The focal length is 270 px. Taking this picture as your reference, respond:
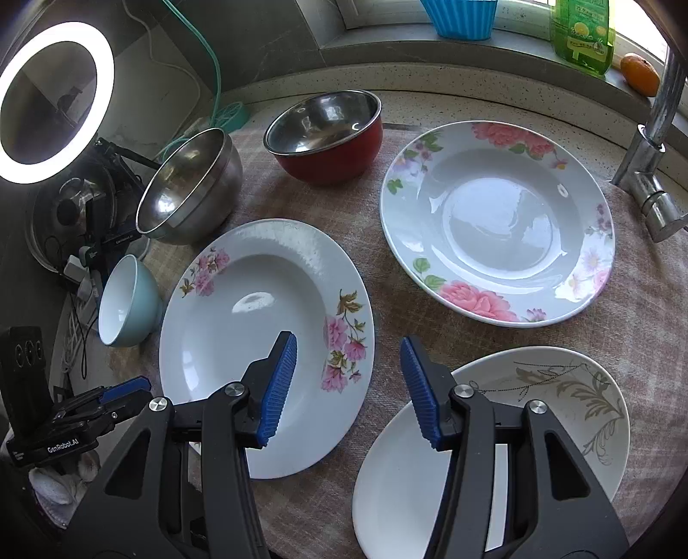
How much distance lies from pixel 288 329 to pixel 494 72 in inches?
15.43

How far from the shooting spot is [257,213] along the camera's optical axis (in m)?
0.261

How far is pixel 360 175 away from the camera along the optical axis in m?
0.237

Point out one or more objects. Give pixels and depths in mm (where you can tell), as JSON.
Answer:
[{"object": "leaf-patterned plate", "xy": [559, 413]}, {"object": "ring light", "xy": [56, 103]}, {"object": "rose-bordered plate", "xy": [495, 224], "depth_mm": 176}]

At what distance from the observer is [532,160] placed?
6.60 inches

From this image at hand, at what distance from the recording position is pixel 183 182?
271mm

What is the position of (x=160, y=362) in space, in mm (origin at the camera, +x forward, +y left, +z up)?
(192, 171, -83)

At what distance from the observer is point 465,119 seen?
273 millimetres

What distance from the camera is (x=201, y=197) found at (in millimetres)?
208

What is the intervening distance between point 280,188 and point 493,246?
0.693 ft

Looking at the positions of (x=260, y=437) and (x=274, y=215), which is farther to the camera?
(x=274, y=215)

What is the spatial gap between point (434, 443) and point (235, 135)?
45.1 cm

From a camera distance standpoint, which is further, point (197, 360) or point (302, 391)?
point (197, 360)

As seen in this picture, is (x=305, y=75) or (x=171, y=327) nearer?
(x=171, y=327)

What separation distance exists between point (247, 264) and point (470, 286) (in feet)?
0.568

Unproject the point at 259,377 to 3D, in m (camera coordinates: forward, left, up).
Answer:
(0.083, 0.030, -0.036)

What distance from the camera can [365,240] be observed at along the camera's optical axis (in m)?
0.206

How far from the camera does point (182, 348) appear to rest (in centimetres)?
20.2
